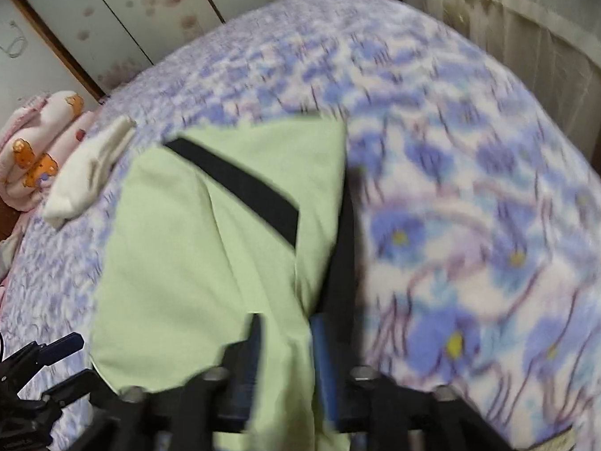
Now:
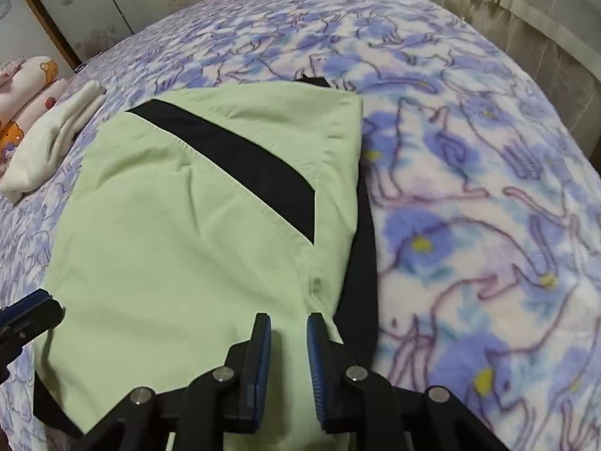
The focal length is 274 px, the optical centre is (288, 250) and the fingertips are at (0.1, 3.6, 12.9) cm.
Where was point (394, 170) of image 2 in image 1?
[379, 179]
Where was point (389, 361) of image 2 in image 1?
[374, 332]
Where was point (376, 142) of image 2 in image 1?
[364, 158]
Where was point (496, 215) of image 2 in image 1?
[465, 208]
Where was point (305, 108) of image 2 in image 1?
[298, 142]
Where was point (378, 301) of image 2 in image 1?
[362, 285]
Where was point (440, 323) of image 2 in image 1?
[415, 299]
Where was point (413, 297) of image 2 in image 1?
[392, 280]
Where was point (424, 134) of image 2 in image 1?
[405, 146]
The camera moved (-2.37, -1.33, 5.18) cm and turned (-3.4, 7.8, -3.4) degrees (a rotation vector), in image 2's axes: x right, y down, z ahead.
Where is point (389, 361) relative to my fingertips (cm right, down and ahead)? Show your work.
Match in image 1: (374, 332)
Lens distortion: significant, but it mostly cancels in the depth
With the camera's turn undone = (374, 332) rotated by (3.4, -7.8, 3.4) degrees = (329, 316)
Shift in x = 329 - 389 = -60 px
Pixels from centre = 329 - 288 = 41 px
Depth = (focal length * move right - pixels from centre * move ahead) / shift = (274 * (-2.37) - 41 * 5.18) / (-60) = (-649.38 - 212.38) / (-60) = -861.76 / (-60) = 14.4 cm
Right of the camera ≈ 5.9 cm
Down from the camera ≈ 6.5 cm
Offset = (right, down, depth) - fingertips = (5.9, 6.5, 14.4) - (0.1, 3.6, 12.9) = (5.8, 2.9, 1.5) cm
Between the fingers? no
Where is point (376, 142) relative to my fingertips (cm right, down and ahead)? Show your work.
Match in image 1: (364, 158)
Lens distortion: significant, but it mostly cancels in the depth
With the camera's turn undone = (364, 158) rotated by (3.4, -7.8, 3.4) degrees = (332, 146)
Shift in x = 332 - 376 = -44 px
Pixels from centre = 332 - 288 = 44 px
Depth = (focal length * move right - pixels from centre * move ahead) / shift = (274 * (-2.37) - 44 * 5.18) / (-44) = (-649.38 - 227.92) / (-44) = -877.3 / (-44) = 19.9 cm
Right of the camera ≈ 7.1 cm
Down from the camera ≈ -8.7 cm
Offset = (right, down, depth) - fingertips = (7.1, -8.7, 19.9) - (0.1, 3.6, 12.9) = (7.0, -12.3, 7.0) cm
Between the fingers? no
